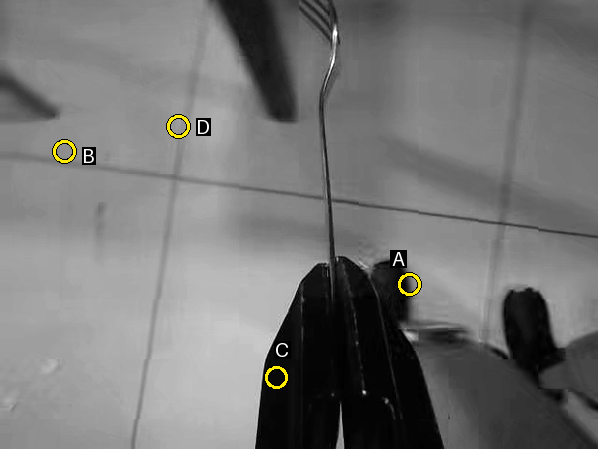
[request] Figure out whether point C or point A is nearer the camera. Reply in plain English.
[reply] Looks like point C.
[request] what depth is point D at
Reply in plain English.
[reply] 71.9 cm, roughly.
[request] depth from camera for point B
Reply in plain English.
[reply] Roughly 81.2 cm.
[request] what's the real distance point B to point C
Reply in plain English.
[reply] About 91.3 cm.
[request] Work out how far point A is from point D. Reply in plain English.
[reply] My estimate is 50.9 cm.
